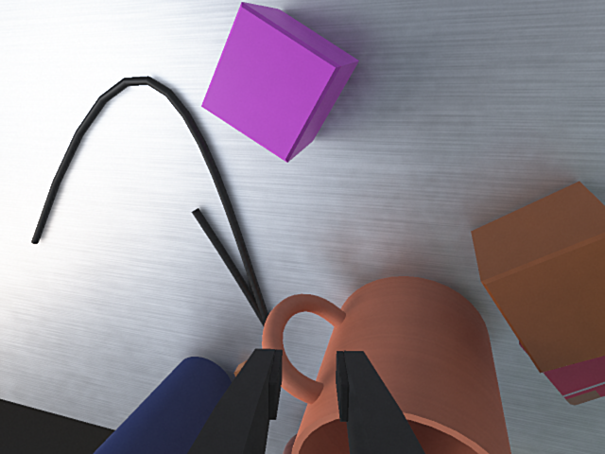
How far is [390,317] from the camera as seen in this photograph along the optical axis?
0.644 feet

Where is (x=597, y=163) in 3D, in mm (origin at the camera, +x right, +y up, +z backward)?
(132, 28, -178)

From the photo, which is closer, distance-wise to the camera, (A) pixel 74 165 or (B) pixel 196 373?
(A) pixel 74 165

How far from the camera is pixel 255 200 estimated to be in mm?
236

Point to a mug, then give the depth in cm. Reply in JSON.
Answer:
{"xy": [411, 359], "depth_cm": 16.8}

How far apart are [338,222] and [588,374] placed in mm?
161

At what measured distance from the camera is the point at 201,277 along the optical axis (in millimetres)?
273

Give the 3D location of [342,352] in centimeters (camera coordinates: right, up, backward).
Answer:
(1.3, -4.2, -13.3)

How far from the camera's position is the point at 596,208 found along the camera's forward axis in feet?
0.513

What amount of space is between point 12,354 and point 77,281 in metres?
0.148

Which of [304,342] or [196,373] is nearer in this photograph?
[304,342]

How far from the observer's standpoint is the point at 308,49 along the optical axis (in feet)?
0.492

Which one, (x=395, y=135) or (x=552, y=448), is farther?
(x=552, y=448)

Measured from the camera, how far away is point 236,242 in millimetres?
247

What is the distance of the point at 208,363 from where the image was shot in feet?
0.992

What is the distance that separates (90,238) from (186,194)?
96 mm

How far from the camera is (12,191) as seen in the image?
292mm

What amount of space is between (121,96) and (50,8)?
0.059 metres

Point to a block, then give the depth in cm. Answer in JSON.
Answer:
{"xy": [276, 79], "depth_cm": 15.8}

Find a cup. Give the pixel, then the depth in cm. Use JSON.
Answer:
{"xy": [171, 411], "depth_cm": 25.8}
